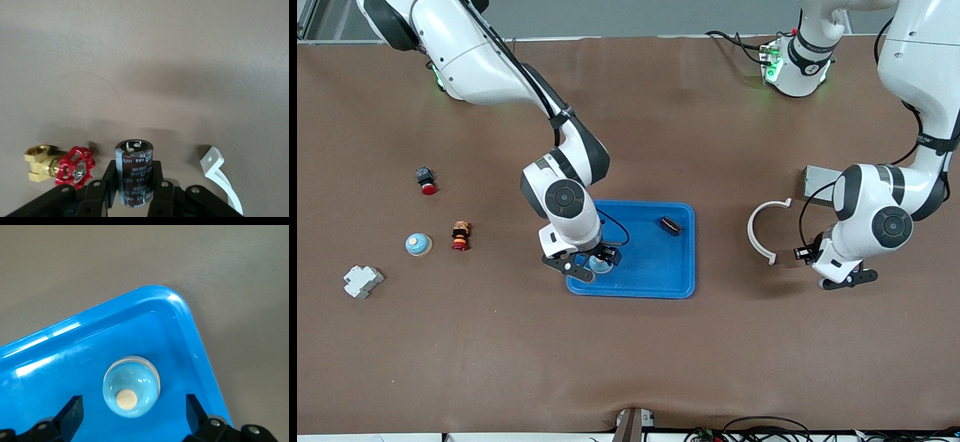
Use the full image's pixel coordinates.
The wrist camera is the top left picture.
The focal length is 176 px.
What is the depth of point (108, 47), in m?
0.175
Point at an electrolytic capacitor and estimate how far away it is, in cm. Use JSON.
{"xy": [134, 173], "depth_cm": 12.8}
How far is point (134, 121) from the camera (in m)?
0.194
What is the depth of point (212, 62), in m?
0.173
